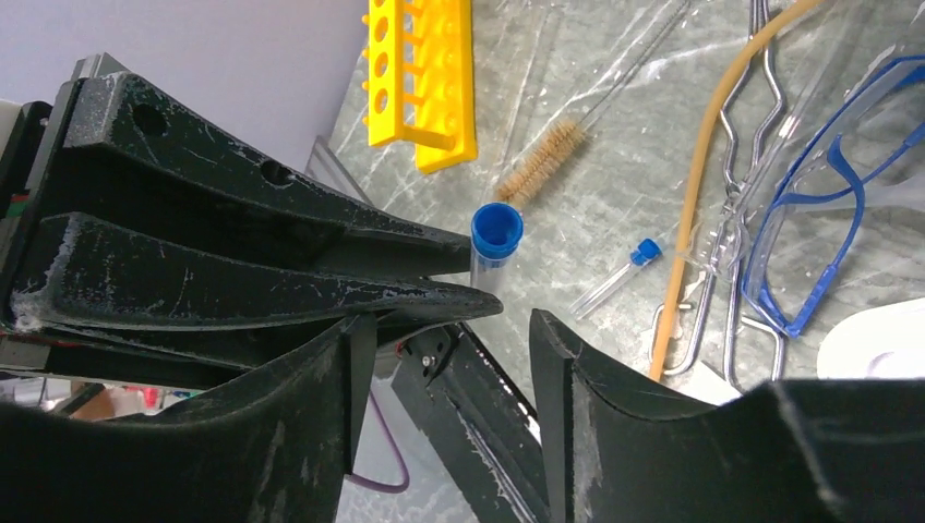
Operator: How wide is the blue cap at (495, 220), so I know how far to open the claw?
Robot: 0.5 inches
